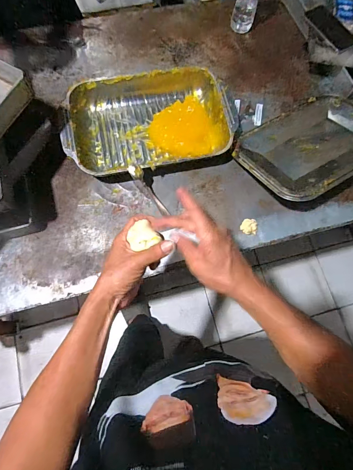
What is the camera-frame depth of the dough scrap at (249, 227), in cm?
72.9
